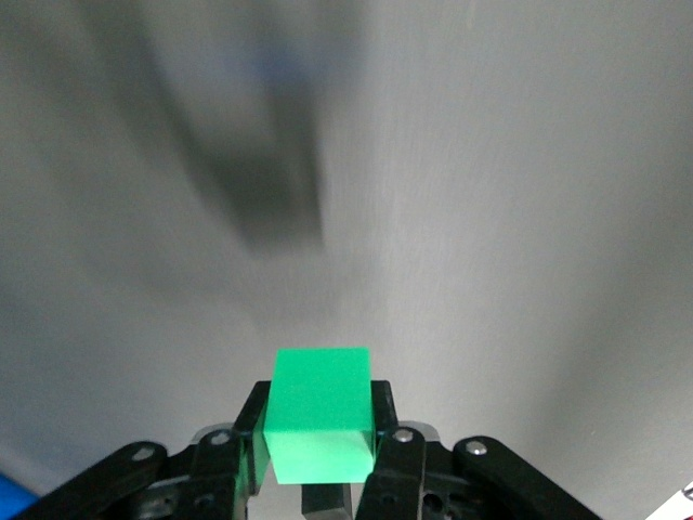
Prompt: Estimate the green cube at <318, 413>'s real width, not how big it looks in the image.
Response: 3.4 centimeters.

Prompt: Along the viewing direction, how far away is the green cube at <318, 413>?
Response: 13.5 centimeters.

